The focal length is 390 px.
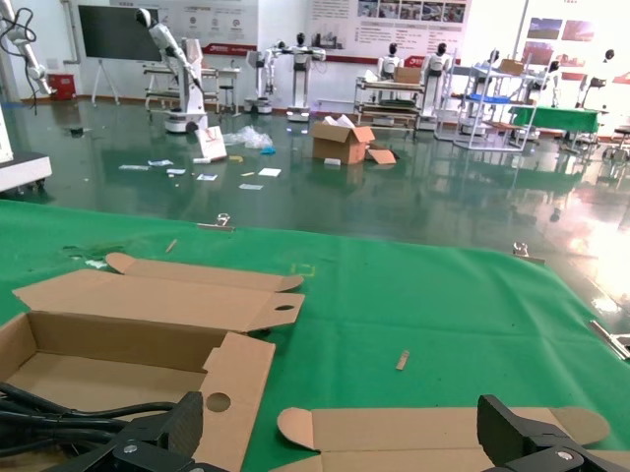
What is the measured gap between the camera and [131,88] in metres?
5.562

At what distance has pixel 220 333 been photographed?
1.286ft

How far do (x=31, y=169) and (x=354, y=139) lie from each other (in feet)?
8.991

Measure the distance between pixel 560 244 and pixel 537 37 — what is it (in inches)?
143.16

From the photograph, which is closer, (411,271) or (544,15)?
(411,271)

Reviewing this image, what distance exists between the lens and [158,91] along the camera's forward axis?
538.0 centimetres

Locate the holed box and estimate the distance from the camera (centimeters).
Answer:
[236, 364], 34.3 centimeters

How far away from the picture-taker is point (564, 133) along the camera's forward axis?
17.722 feet

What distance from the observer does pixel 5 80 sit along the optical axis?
4903 millimetres

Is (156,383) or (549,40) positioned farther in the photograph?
(549,40)

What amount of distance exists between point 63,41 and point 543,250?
247.25 inches

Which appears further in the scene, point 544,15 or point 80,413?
point 544,15

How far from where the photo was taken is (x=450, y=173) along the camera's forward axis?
12.571ft

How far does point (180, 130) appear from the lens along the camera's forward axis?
180.03 inches

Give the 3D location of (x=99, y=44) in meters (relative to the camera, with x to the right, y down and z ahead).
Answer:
(-2.993, -2.676, 5.255)

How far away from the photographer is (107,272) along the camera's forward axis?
54.7cm

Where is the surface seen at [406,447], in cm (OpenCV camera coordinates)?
(7.8, 18.3, 33.4)

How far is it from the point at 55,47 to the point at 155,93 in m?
1.410
